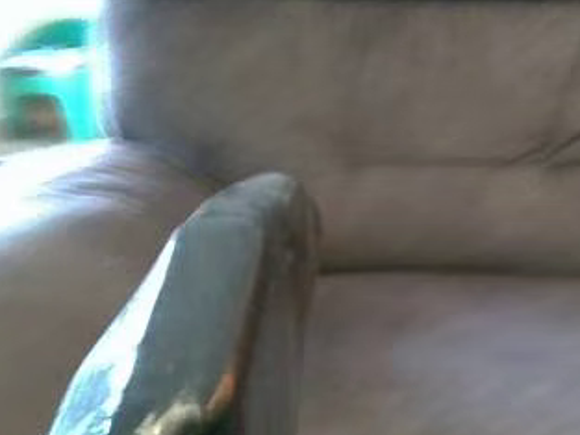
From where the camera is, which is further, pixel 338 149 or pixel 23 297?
pixel 338 149

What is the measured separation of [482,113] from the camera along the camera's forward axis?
2.608 feet

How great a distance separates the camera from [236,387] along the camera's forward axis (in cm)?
6.2

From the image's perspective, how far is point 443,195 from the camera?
0.800 metres

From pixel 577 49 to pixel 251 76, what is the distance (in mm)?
362

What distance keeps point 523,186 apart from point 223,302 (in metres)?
0.770

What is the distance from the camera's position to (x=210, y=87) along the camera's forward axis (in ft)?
2.763

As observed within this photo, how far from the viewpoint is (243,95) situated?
0.835 m

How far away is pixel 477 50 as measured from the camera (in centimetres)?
80.0

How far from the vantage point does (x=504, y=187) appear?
0.791 m

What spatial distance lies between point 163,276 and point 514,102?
30.56 inches

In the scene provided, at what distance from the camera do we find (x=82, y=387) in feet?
0.212

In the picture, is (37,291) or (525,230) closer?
(37,291)

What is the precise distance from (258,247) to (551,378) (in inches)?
21.92

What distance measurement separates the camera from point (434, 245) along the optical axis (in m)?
0.804

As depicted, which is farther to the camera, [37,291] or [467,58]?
[467,58]

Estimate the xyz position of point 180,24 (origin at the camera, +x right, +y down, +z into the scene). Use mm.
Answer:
(-122, -218, 860)

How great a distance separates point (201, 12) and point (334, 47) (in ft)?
0.517

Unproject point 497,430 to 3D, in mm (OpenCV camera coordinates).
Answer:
(148, 153, 524)

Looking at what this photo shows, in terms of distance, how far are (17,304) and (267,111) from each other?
373 mm

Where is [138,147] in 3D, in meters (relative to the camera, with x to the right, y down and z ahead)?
(-0.173, -0.083, 0.885)
